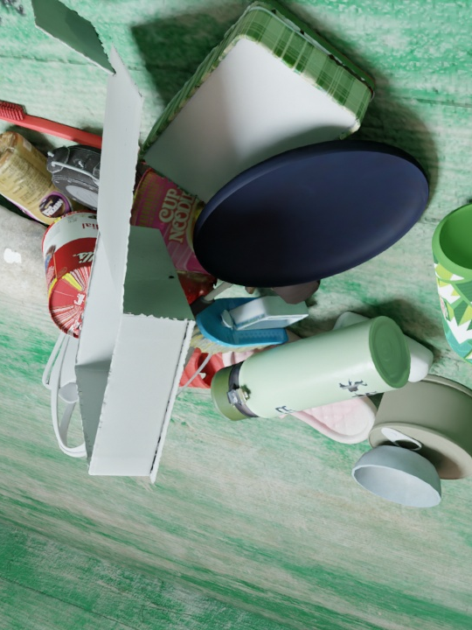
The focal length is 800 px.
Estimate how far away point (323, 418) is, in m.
0.957
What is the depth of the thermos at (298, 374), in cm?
87.1
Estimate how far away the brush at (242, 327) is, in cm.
85.1
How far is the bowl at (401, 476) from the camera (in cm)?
94.5
